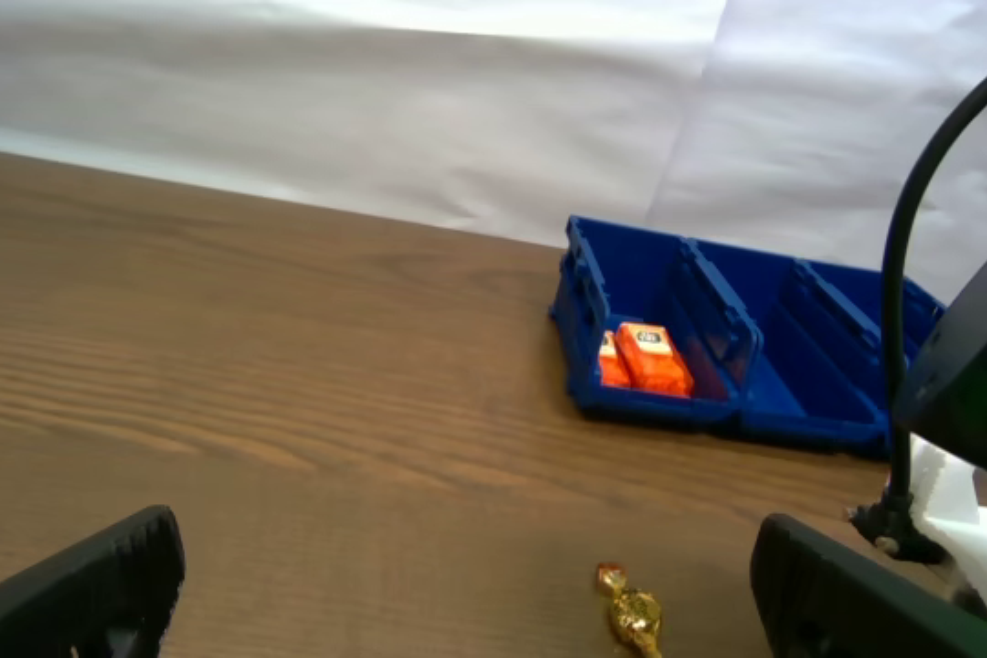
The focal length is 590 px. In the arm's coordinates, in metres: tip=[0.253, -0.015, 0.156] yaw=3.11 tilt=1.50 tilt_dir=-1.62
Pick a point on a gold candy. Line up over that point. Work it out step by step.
Gold candy: pixel (636, 611)
Spot straight below the gripper: below the picture
Gap right in the picture ≈ 0.104 m
Gap up in the picture ≈ 0.103 m
Picture right, in the arm's axes = (cos(yaw), sin(yaw)) = (cos(3.11), sin(3.11)) = (-1.000, 0.032)
Picture up, in the arm's axes = (-sin(yaw), cos(yaw)) = (-0.032, -1.000)
Move = gap right × picture right + gap up × picture up = 0.104 × (-1.000, 0.032) + 0.103 × (-0.032, -1.000) = (-0.107, -0.100) m
Goal = tip + move = (0.253, -0.015) + (-0.107, -0.100) = (0.146, -0.115) m
Distance to move = √((-0.107)² + (-0.100)²) = 0.146 m
Lined up to begin with (within 0.02 m)? 0.146 ≥ 0.02, so no
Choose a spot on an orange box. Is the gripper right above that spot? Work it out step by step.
Orange box: pixel (657, 366)
Spot straight below the gripper: below the picture
Gap right in the picture ≈ 0.144 m
Gap up in the picture ≈ 0.276 m
Picture right, in the arm's axes = (cos(yaw), sin(yaw)) = (cos(3.11), sin(3.11)) = (-1.000, 0.032)
Picture up, in the arm's axes = (-sin(yaw), cos(yaw)) = (-0.032, -1.000)
Move = gap right × picture right + gap up × picture up = 0.144 × (-1.000, 0.032) + 0.276 × (-0.032, -1.000) = (-0.153, -0.271) m
Goal = tip + move = (0.253, -0.015) + (-0.153, -0.271) = (0.100, -0.286) m
Distance to move = √((-0.153)² + (-0.271)²) = 0.311 m
Lined up (within 0.02 m)? 0.311 ≥ 0.02, so no
